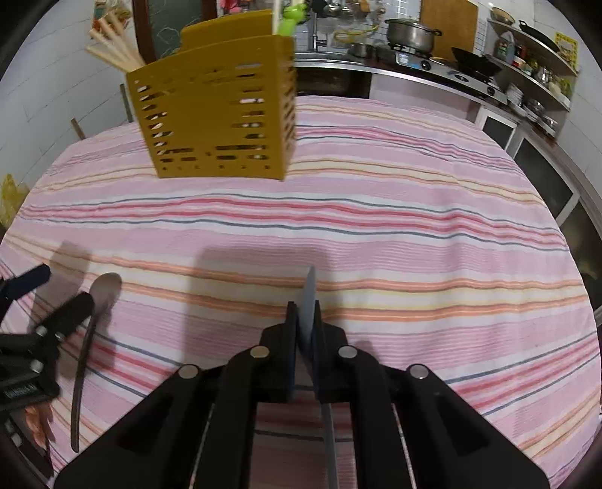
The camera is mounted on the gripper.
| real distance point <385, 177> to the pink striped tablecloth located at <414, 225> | 6.2 cm. |
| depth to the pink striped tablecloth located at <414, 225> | 16.7 cm. |
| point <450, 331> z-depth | 11.4 cm. |
